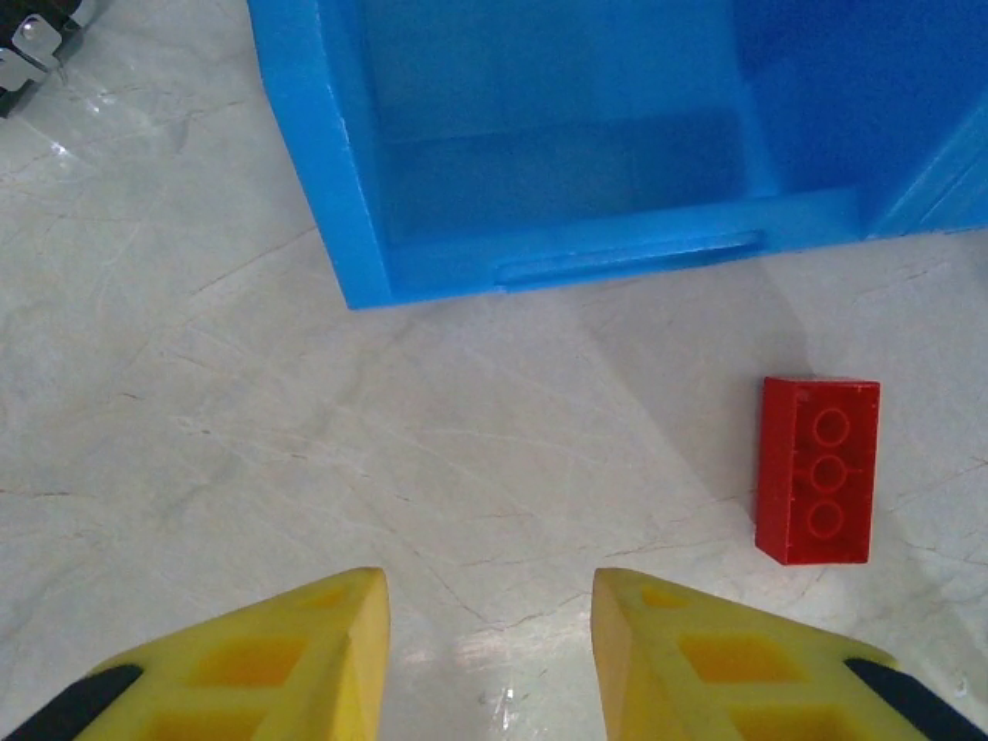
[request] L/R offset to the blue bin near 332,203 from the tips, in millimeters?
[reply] Left: 31 millimeters.
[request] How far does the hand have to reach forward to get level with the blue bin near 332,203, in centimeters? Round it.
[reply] 6 centimeters.
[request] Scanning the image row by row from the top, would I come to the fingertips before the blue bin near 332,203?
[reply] No.
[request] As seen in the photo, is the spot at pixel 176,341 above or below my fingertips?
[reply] Above.
